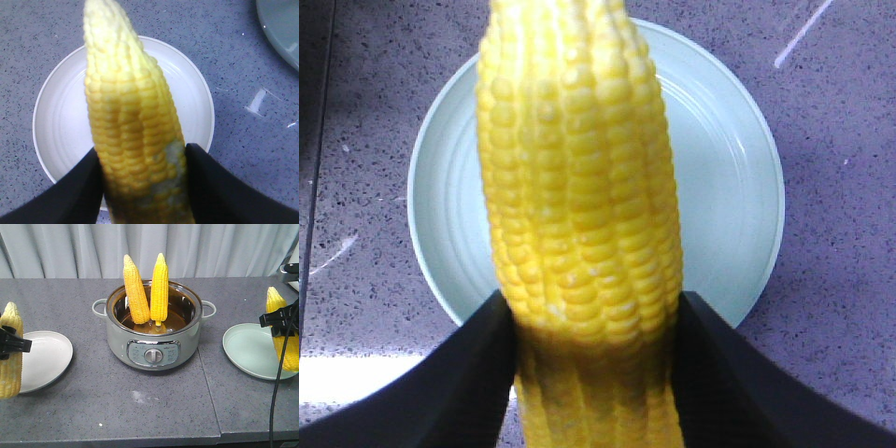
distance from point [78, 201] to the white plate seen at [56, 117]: 206 mm.
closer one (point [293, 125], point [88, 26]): Point [88, 26].
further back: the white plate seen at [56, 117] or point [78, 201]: The white plate seen at [56, 117].
